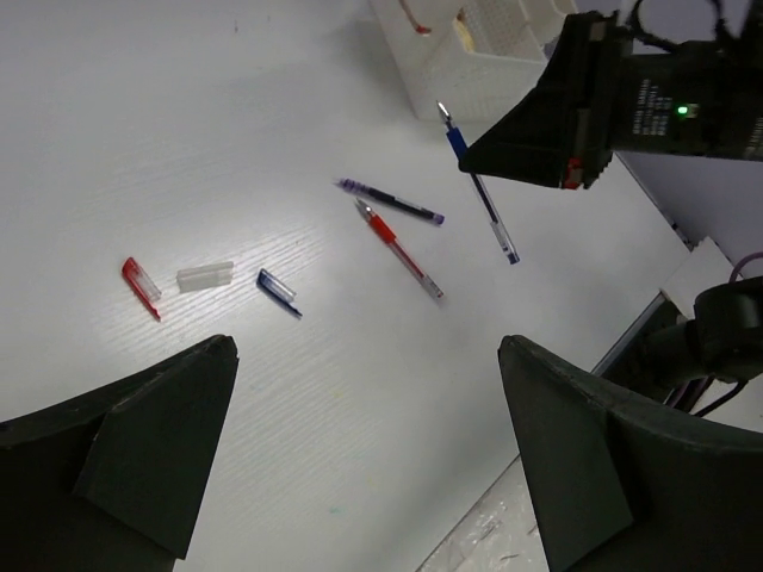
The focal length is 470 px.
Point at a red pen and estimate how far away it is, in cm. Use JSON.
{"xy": [374, 221], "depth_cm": 44.6}
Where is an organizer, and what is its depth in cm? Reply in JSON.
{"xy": [481, 80], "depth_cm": 49.9}
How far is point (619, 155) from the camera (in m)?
0.73
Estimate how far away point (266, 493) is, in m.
0.32
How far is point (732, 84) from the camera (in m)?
0.23
